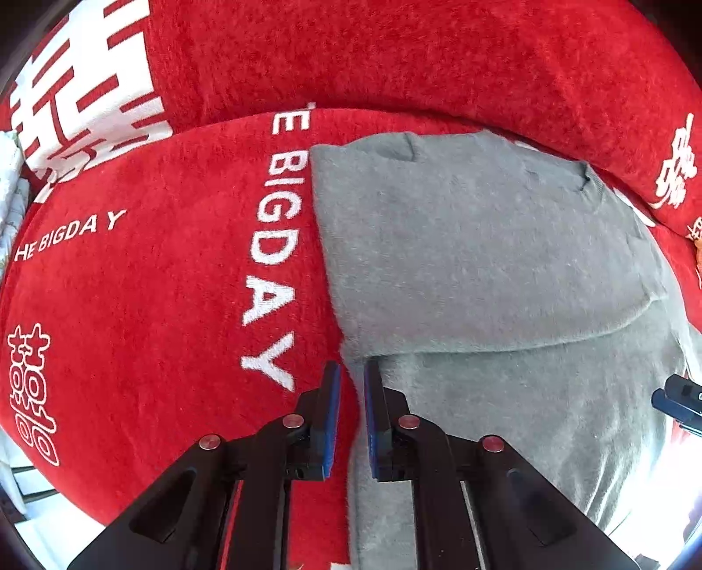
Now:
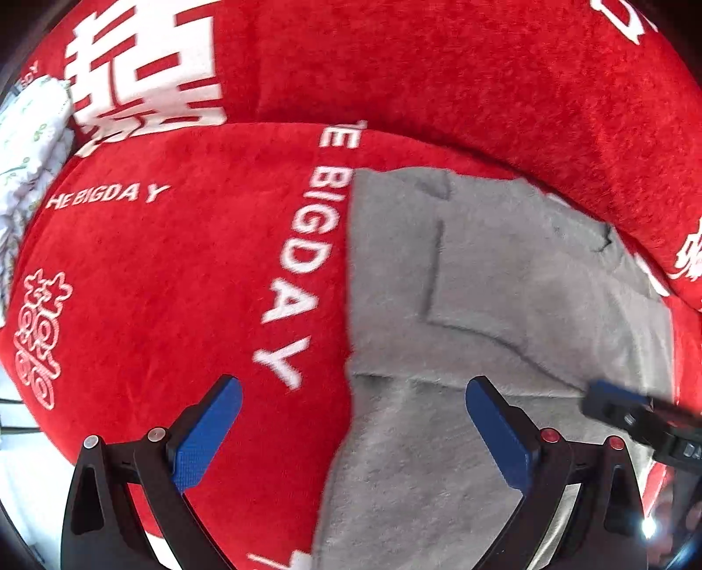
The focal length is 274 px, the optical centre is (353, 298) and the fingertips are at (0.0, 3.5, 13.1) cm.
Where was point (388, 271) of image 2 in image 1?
[365, 245]
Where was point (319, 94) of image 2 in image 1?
[261, 84]
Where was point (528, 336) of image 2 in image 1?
[531, 287]
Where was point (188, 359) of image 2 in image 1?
[175, 385]
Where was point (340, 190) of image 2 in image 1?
[299, 173]
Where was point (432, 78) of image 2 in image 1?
[375, 44]
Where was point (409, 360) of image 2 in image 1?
[408, 333]
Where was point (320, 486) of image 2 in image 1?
[343, 492]
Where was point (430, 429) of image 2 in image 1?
[448, 403]
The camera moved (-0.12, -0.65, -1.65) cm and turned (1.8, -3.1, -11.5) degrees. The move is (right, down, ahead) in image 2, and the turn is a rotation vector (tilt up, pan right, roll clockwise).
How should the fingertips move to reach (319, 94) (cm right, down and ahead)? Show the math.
Same point in image 1: (261, 84)
Lens distortion: too large to triangulate
Estimated depth ≈ 22.1 cm
Right of the camera ≈ -3.5 cm
Down from the camera ≈ -20.9 cm
From the fingertips = (right, down, depth) - fingertips = (-3.5, -20.9, 22.1) - (0.0, 3.5, 13.1) = (-3.5, -24.4, 9.0) cm
Would the fingertips close on that exact spot? no
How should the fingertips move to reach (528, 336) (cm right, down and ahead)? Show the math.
Same point in image 1: (531, 287)
Lens distortion: too large to triangulate
Estimated depth ≈ 16.3 cm
Right of the camera ≈ 12.3 cm
Down from the camera ≈ 2.7 cm
From the fingertips = (right, down, depth) - fingertips = (12.3, 2.7, 16.3) - (0.0, 3.5, 13.1) = (12.3, -0.8, 3.2) cm
Would the fingertips close on that exact spot? no
